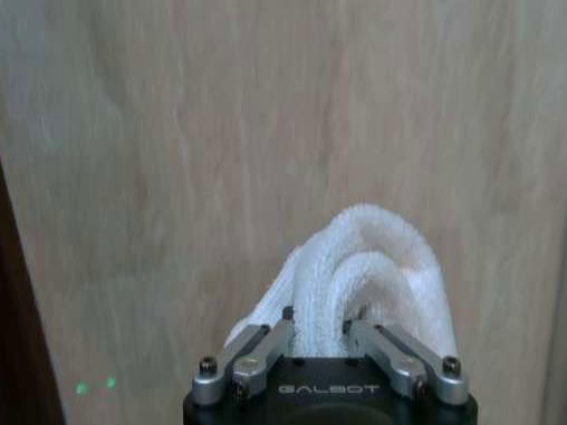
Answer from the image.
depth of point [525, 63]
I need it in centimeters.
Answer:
27.9 centimeters from the camera.
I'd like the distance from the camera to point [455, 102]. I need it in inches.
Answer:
I'd estimate 11.0 inches.
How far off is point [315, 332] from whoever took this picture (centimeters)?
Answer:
Estimated at 16.5 centimeters.
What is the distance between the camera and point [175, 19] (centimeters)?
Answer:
Approximately 24.7 centimeters.
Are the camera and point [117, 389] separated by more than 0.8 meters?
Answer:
No.
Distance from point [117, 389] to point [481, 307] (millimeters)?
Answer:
roughly 324 millimeters
